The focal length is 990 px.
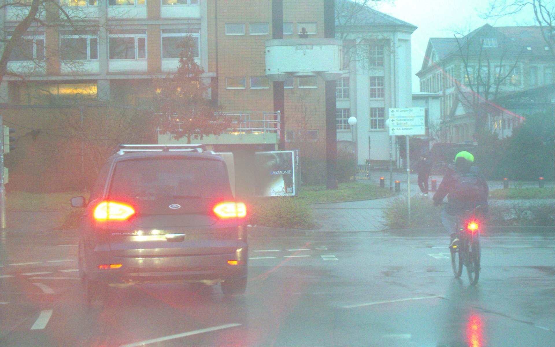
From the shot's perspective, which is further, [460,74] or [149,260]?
[460,74]

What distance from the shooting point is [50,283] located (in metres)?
10.1

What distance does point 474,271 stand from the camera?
39.6ft

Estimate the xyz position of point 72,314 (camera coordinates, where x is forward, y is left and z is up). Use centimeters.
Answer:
(1023, 209, -148)

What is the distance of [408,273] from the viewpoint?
40.0 feet

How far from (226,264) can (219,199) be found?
688 mm

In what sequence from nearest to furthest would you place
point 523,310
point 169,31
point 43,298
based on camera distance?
point 43,298 → point 523,310 → point 169,31

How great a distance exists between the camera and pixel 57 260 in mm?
10174

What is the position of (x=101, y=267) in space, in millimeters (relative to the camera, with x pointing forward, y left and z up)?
(10297, 1817, -1009)

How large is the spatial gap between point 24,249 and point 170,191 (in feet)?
5.32

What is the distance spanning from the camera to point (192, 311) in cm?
1038

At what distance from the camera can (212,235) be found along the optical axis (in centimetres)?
1046

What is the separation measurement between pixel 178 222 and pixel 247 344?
1479 mm

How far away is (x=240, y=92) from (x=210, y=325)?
56.8 metres

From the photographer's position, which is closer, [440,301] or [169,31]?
[440,301]

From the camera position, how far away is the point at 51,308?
10.2m

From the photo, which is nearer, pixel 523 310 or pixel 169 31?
pixel 523 310

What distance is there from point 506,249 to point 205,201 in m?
3.95

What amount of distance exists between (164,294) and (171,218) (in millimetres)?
787

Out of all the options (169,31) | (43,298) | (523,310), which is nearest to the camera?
(43,298)

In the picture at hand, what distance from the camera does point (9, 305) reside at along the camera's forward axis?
10.2 metres

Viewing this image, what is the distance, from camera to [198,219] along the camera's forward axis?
10438 millimetres

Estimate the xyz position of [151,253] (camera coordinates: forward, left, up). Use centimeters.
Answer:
(1036, 131, -87)
